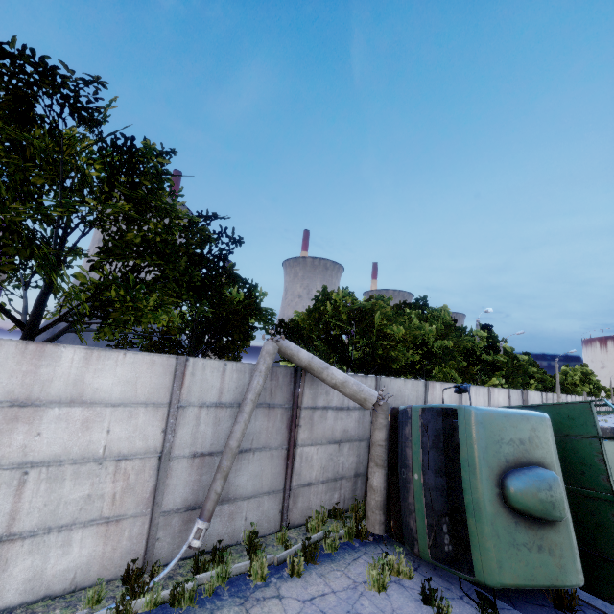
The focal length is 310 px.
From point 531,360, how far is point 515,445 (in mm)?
59794

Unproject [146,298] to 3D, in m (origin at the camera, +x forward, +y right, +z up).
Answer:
(8.86, -4.64, 0.24)

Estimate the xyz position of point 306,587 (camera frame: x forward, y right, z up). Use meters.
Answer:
(5.38, -0.01, -4.92)

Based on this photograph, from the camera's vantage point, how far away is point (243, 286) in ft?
47.6

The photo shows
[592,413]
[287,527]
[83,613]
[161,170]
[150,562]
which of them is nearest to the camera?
[83,613]

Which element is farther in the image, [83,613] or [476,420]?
[476,420]

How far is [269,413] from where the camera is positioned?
721 centimetres

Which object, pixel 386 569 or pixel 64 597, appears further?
pixel 386 569

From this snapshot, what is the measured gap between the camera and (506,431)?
573cm

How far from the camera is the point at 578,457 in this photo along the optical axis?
602 cm

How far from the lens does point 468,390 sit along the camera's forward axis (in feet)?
20.3

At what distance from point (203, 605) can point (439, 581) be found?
14.2 ft

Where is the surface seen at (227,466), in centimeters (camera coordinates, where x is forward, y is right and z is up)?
(602, -155, -313)

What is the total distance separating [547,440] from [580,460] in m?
0.93

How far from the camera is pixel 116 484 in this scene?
5.28 metres

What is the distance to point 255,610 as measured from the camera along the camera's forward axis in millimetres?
4770

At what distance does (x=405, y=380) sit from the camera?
10.4m

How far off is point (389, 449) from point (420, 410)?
152 cm

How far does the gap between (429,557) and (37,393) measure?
24.5 ft

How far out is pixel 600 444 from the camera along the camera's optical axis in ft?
18.6

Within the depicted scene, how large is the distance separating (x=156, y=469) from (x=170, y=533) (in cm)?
121

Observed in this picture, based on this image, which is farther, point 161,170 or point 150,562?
point 161,170

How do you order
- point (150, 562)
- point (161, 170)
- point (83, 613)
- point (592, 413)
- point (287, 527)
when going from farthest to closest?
point (161, 170) > point (287, 527) > point (592, 413) > point (150, 562) > point (83, 613)
